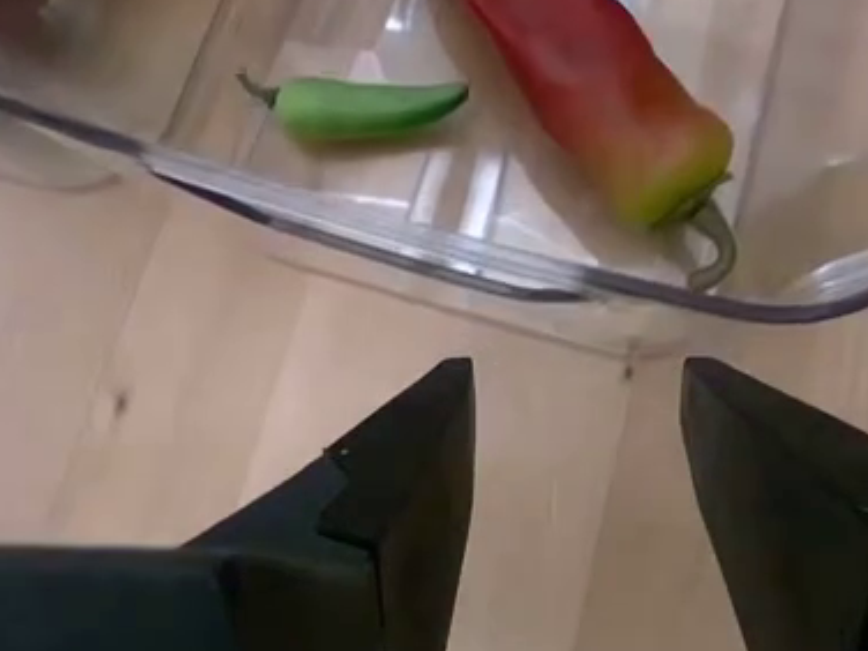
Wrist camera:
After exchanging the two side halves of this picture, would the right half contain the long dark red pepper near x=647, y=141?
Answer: no
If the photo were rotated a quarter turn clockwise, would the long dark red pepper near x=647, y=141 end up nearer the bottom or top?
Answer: bottom
